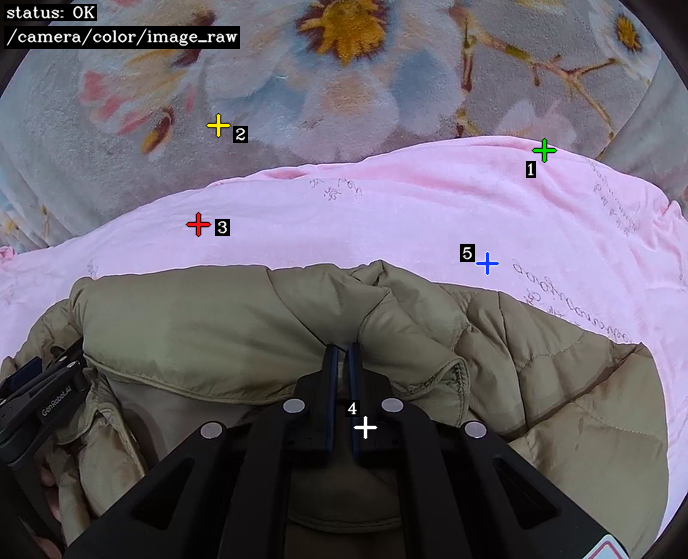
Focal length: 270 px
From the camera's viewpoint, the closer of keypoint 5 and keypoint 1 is keypoint 5.
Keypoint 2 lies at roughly 0.19 m from the camera.
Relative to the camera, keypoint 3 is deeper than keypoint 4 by 0.10 m.
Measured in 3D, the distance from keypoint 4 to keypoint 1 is 0.27 m.
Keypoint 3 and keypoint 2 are 0.11 m apart.
